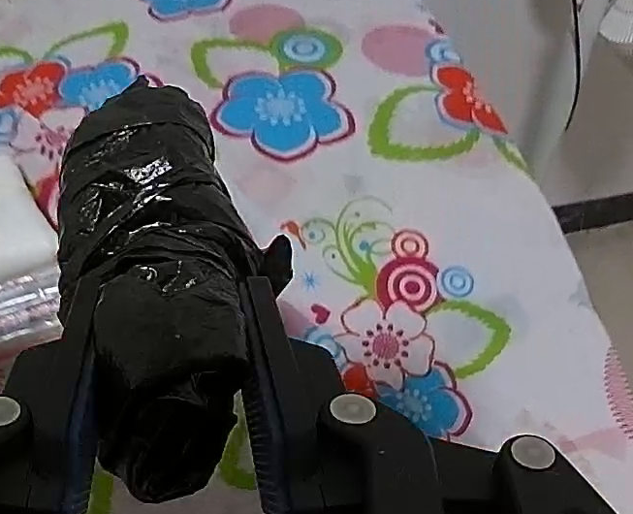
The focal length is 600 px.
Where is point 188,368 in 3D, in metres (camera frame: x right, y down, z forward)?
(-0.019, 0.017, 0.088)

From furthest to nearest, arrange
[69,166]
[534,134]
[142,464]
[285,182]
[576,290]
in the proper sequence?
[534,134]
[285,182]
[576,290]
[69,166]
[142,464]

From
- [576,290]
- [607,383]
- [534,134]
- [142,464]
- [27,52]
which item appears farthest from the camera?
[534,134]

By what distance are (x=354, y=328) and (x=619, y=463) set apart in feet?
0.41

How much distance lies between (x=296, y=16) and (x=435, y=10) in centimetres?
42.0

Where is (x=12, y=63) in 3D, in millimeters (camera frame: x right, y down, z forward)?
(-211, -133, 362)

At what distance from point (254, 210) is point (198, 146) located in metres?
0.14

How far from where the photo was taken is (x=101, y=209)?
12.6 cm

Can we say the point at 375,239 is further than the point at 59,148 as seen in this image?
No

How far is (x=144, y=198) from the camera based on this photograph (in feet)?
0.41

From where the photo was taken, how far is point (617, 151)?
1.06m

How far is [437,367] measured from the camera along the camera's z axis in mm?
233

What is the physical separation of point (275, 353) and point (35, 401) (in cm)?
3.8

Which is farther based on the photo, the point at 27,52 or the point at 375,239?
the point at 27,52

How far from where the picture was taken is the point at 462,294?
255 millimetres

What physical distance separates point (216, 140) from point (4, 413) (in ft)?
0.83

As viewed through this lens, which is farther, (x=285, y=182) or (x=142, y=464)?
(x=285, y=182)

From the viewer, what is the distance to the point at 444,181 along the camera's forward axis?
29.8cm

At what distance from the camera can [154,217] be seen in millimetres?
126

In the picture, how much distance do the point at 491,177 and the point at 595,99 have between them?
79.3 centimetres

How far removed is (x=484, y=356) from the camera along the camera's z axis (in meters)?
0.24

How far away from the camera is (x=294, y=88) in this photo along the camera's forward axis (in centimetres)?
34.5

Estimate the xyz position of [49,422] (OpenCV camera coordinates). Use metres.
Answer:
(-0.036, 0.025, 0.076)
